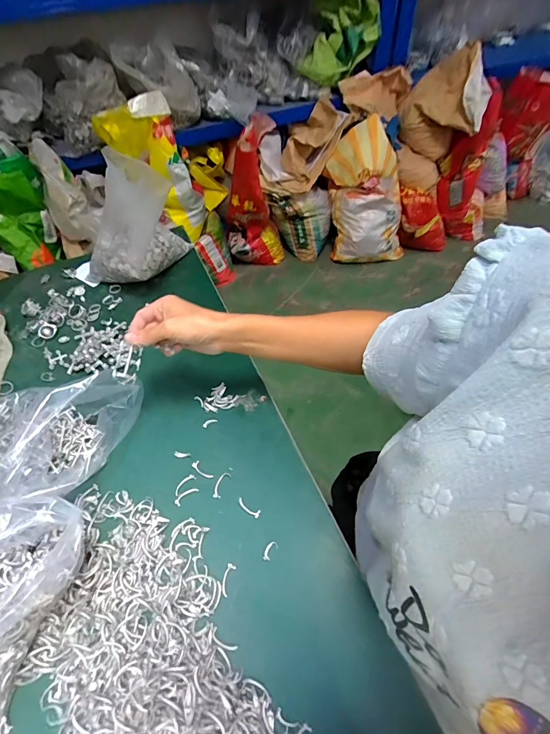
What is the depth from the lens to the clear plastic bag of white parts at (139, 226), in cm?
61.4
